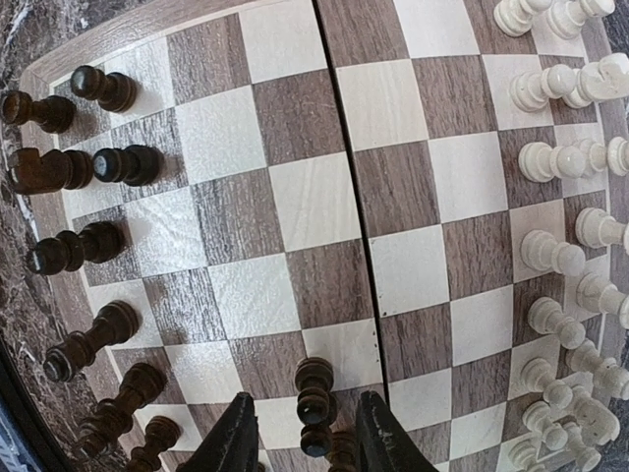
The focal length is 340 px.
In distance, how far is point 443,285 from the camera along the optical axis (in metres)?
0.12

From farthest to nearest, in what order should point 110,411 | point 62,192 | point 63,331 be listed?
point 63,331, point 62,192, point 110,411

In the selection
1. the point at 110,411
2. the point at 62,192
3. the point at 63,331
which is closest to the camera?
the point at 110,411

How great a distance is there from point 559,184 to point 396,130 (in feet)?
0.25

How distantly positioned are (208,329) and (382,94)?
4.32 inches

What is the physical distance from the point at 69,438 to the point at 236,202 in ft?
0.74

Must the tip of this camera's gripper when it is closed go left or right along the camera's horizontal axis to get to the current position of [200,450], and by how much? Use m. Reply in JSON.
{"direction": "left", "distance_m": 0.024}

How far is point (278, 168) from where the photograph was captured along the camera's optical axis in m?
0.12

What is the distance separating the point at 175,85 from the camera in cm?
11.1

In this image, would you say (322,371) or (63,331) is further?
(63,331)

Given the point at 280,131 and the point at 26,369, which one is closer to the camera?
the point at 280,131

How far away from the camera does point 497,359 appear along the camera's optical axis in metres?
0.12

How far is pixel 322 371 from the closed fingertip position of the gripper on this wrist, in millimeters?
27

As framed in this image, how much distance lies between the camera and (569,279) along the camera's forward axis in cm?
11.8

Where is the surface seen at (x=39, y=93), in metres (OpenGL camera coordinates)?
(-0.122, 0.066, -0.112)

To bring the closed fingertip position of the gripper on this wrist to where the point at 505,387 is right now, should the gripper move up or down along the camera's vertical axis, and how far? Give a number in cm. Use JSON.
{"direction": "down", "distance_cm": 1.8}

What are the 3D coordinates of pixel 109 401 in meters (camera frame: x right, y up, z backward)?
(-0.074, -0.062, -0.102)

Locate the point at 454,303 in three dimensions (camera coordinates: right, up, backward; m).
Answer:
(0.058, -0.026, -0.121)

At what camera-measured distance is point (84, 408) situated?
168 millimetres

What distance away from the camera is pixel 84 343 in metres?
0.10

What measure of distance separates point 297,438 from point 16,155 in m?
0.16

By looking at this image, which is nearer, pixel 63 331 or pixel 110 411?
pixel 110 411

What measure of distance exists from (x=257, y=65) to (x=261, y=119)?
20 mm

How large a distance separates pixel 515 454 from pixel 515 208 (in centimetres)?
13.2

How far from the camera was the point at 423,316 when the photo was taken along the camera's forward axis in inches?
4.79

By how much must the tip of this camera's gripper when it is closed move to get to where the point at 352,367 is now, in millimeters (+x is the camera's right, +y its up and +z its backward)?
(18, 0, -33)

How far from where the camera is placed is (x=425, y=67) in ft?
0.35
